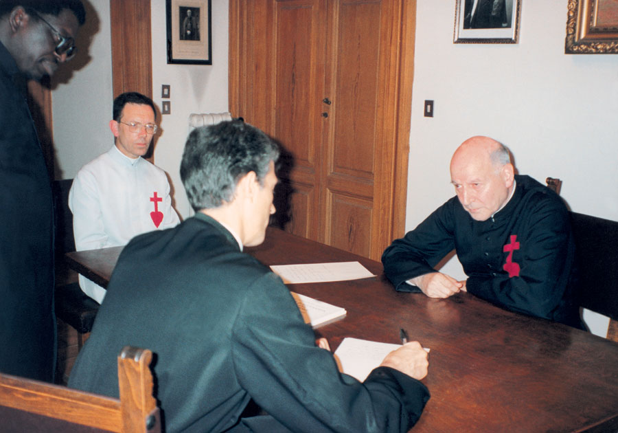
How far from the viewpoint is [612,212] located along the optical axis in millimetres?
2902

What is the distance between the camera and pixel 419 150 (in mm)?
3836

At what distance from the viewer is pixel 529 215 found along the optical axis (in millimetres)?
2240

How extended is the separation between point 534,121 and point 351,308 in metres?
1.87

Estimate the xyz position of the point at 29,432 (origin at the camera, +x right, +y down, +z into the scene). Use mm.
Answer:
(-411, 318, 907)

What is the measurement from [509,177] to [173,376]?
1.56m

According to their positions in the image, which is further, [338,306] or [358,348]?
[338,306]

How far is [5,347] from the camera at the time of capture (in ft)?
4.88

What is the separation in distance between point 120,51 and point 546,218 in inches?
139

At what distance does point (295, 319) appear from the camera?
1.12m

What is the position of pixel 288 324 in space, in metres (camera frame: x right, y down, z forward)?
(-0.04, 0.19, 1.11)

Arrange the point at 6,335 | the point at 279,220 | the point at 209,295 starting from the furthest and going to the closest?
the point at 279,220, the point at 6,335, the point at 209,295

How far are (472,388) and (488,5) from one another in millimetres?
2541

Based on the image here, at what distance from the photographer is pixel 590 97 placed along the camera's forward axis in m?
2.95

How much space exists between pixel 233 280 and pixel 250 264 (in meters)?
0.05

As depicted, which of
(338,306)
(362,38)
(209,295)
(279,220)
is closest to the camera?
(209,295)

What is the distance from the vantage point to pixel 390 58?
390 centimetres

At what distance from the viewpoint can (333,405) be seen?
1109mm

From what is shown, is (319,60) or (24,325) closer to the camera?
(24,325)

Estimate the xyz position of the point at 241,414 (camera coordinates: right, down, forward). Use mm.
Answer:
(-143, 419, 1308)

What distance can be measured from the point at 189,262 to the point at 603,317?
8.33 feet

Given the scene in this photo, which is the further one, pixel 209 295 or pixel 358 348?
pixel 358 348

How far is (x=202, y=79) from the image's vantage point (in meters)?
4.96
